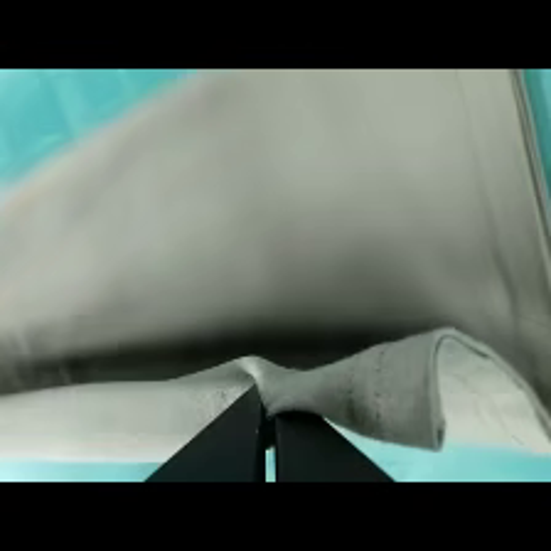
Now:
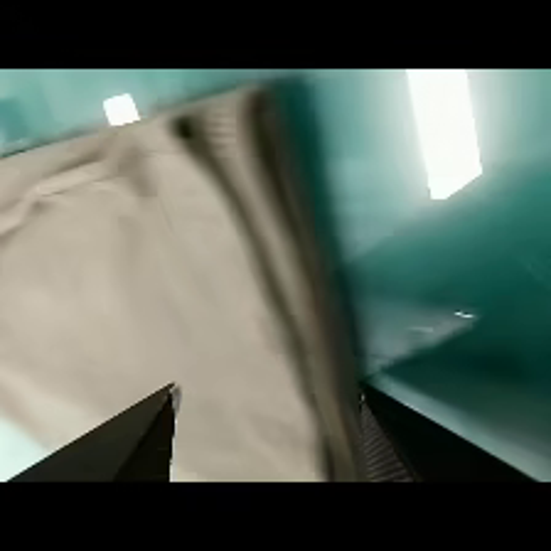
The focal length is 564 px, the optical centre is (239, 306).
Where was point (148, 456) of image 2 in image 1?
on the gripper
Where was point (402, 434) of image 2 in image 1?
on the gripper
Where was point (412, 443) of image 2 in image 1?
on the gripper
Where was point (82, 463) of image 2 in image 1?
on the gripper
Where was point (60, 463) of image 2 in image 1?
on the gripper
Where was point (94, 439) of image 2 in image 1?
on the gripper
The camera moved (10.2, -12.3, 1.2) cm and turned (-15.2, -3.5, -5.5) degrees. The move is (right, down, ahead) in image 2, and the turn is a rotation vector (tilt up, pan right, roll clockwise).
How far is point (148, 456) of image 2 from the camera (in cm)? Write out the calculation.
Match in image 1: it moves with the camera, so can't triangulate
Estimated depth ~ 13.8 cm
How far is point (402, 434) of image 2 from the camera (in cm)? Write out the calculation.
Match in image 1: it moves with the camera, so can't triangulate
Estimated depth ~ 12.9 cm
